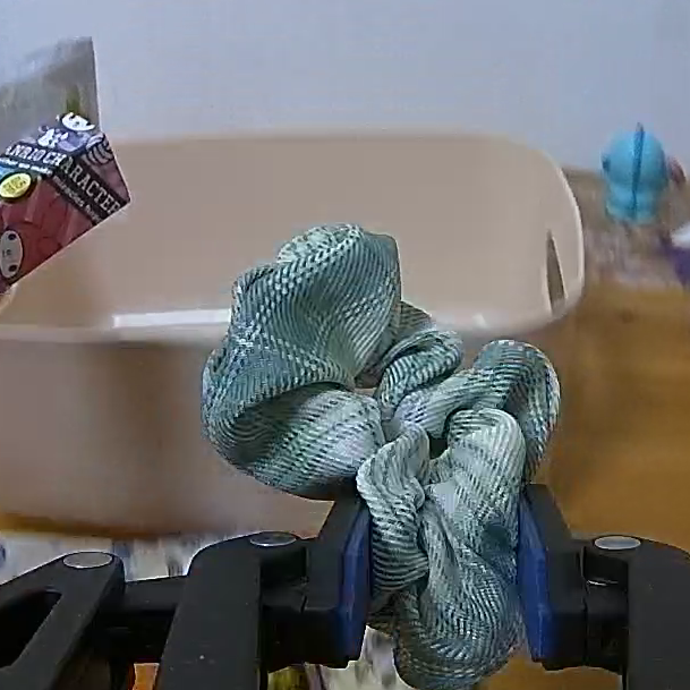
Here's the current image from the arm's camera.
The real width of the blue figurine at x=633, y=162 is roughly 5 cm.
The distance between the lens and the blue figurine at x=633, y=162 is 60 cm.
